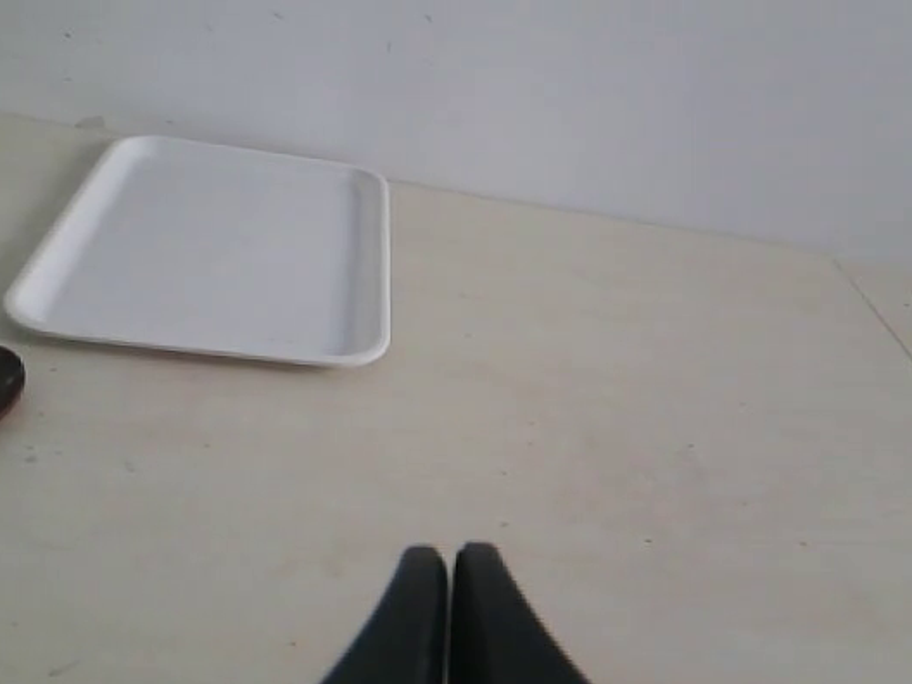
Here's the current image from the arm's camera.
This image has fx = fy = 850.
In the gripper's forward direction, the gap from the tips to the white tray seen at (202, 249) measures 42 cm.
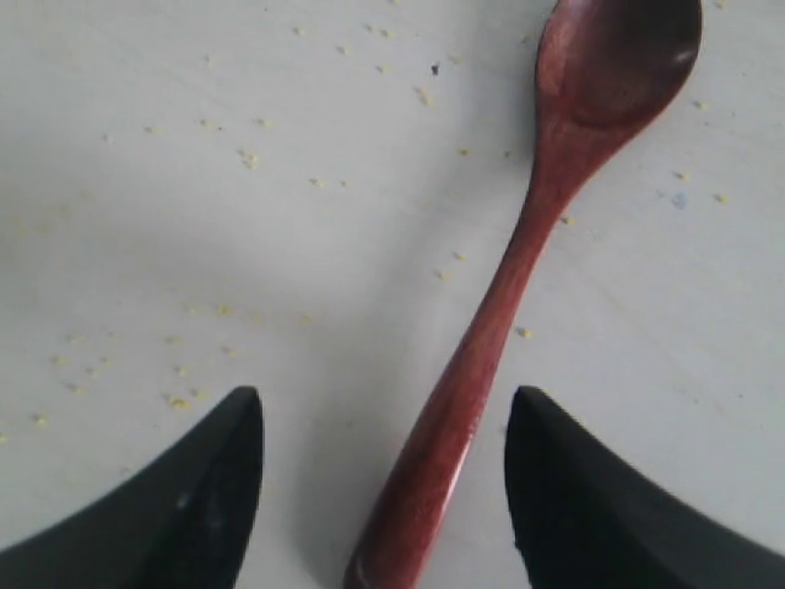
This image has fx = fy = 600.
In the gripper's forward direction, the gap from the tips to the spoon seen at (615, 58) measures 7 cm.
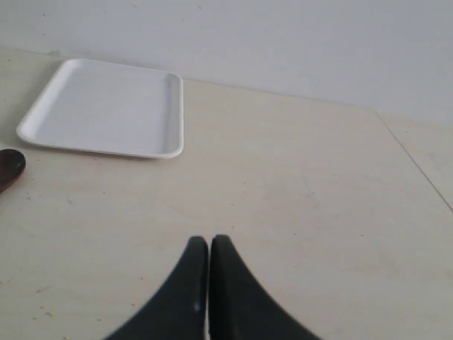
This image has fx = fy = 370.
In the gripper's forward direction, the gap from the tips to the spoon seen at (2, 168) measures 25 cm.
